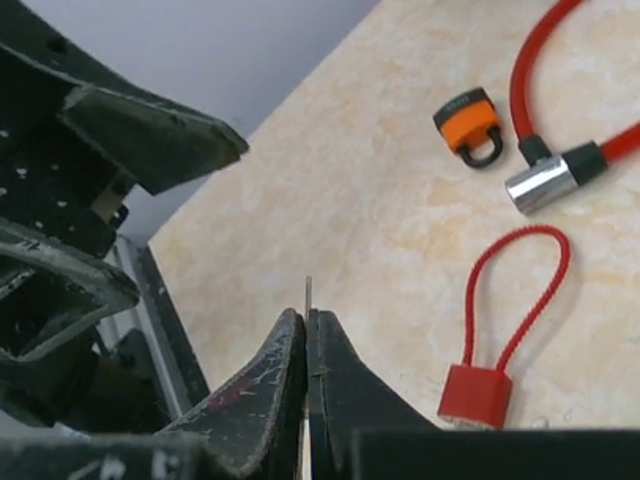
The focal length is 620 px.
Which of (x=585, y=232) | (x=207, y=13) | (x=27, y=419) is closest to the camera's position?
(x=585, y=232)

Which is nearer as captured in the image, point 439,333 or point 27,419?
point 439,333

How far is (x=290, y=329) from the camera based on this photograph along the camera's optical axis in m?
0.127

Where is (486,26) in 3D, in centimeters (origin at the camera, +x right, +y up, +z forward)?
(15.3, 19.7, 56.5)

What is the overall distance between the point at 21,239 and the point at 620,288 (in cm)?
29.8

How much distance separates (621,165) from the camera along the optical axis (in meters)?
0.382

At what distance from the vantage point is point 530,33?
498mm

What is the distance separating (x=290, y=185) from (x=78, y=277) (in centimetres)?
45.1

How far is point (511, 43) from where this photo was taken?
0.525 metres

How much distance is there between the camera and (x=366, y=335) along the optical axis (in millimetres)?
432

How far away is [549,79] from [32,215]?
15.28 inches

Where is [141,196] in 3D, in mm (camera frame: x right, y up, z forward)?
(-225, 55, 781)

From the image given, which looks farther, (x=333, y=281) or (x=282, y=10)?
(x=282, y=10)

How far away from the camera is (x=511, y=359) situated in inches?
13.82

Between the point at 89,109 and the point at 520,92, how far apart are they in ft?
1.136

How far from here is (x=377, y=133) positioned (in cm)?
57.1

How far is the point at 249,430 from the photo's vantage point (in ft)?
0.256

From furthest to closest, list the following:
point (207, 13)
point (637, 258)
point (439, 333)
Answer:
1. point (207, 13)
2. point (439, 333)
3. point (637, 258)

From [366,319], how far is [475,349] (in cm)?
9.3

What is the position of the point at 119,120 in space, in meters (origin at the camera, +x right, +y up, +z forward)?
(-0.068, 0.040, 0.209)

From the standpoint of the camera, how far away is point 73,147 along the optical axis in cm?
24.2

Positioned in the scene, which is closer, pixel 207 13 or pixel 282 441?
pixel 282 441

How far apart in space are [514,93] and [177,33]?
424 millimetres
